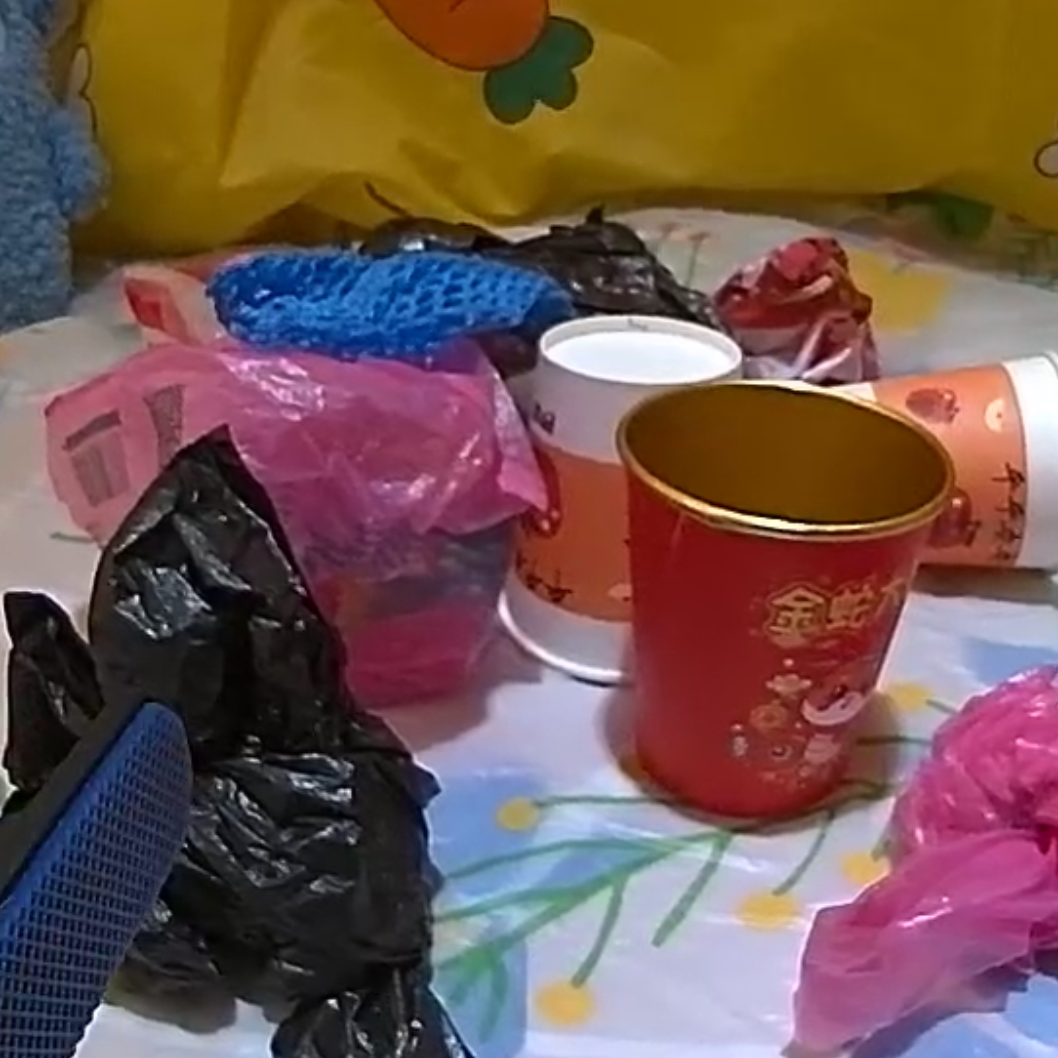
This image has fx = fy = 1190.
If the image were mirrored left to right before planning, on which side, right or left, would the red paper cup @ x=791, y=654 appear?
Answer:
Left
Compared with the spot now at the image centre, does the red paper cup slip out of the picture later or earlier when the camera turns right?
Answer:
Later
